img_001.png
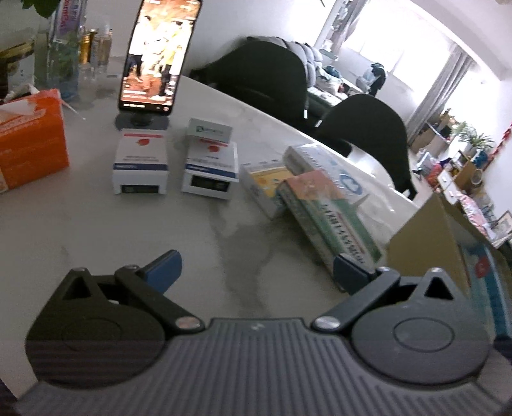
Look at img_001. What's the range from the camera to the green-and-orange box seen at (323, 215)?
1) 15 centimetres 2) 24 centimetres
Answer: 2) 24 centimetres
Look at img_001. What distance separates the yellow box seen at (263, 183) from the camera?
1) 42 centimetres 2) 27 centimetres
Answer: 2) 27 centimetres
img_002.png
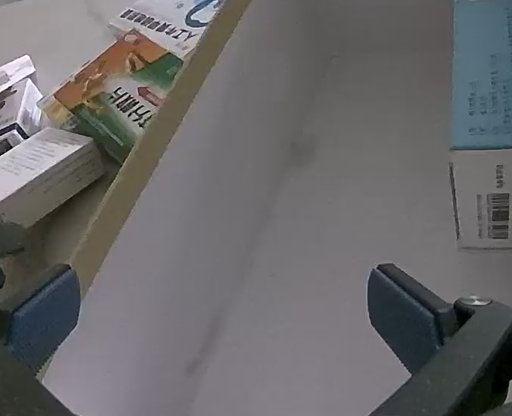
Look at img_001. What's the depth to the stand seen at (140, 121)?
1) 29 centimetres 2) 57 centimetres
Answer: 1) 29 centimetres
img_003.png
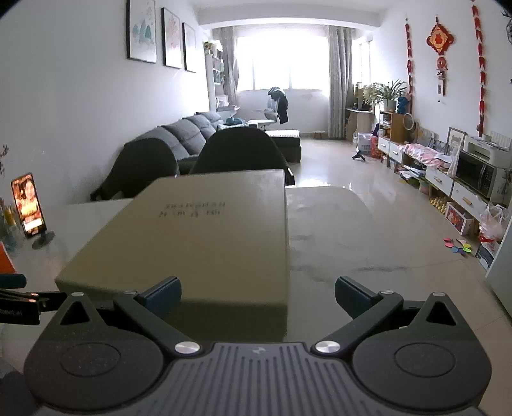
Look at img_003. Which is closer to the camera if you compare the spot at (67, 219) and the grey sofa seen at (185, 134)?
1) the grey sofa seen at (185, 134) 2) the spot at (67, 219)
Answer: 2) the spot at (67, 219)
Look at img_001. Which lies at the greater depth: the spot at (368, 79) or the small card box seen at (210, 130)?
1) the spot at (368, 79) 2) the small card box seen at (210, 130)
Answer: 1) the spot at (368, 79)
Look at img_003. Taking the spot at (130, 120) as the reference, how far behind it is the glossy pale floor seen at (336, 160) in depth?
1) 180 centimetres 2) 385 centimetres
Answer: 1) 180 centimetres
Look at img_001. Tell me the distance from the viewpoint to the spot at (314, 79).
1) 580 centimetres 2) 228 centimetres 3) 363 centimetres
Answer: 2) 228 centimetres
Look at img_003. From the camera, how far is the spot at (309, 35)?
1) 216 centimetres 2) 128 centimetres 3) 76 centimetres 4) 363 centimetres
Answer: 4) 363 centimetres
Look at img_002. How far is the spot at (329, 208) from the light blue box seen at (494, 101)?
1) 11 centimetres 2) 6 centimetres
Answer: 1) 11 centimetres
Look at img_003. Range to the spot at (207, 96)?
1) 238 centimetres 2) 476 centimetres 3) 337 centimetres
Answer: 3) 337 centimetres
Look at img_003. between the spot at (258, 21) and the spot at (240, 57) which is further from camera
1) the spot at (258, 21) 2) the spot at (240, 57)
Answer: 2) the spot at (240, 57)
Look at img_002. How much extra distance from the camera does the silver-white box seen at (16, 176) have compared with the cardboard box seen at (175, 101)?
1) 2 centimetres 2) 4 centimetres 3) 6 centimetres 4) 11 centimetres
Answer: 4) 11 centimetres
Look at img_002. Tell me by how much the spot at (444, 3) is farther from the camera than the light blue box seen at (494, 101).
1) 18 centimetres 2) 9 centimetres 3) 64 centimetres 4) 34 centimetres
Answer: 2) 9 centimetres
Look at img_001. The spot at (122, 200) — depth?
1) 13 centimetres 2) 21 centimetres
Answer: 2) 21 centimetres
